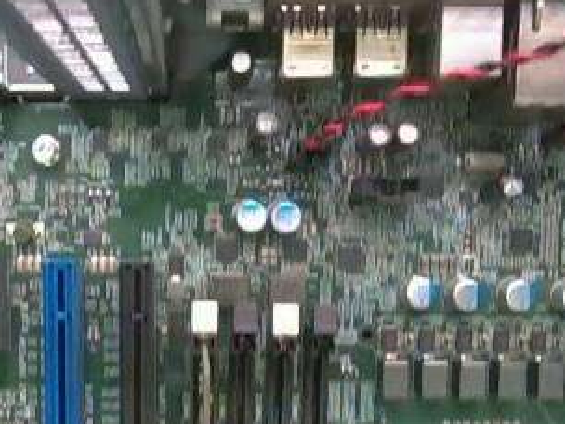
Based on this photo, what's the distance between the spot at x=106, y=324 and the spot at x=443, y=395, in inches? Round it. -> It's about 4 inches.
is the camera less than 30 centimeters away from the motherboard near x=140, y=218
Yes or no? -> Yes
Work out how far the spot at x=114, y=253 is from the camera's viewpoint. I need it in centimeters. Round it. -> It's 20 centimeters away.
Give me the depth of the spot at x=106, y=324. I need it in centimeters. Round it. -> Approximately 20 centimeters.
